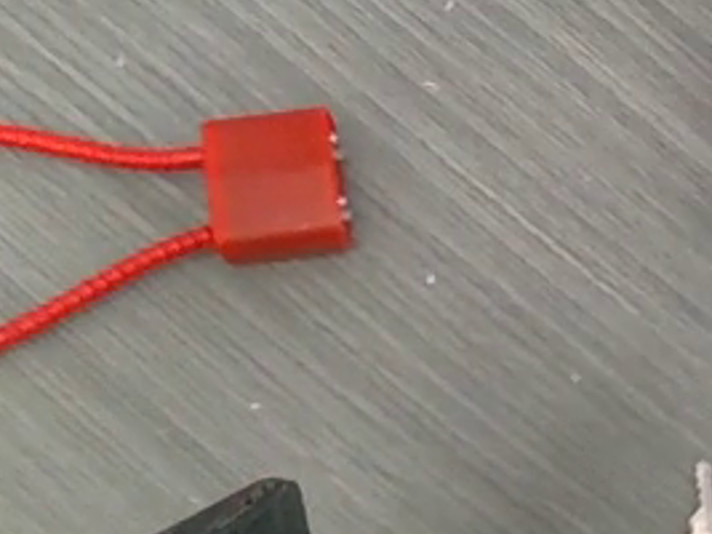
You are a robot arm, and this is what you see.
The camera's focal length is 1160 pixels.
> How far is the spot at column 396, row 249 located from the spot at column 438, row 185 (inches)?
0.8 in
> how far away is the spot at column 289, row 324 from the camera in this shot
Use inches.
11.8 in
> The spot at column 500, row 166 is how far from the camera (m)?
0.310 m
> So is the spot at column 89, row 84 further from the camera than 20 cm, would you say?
yes
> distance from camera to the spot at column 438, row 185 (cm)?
30.9 cm
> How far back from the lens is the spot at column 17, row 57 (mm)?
326 mm
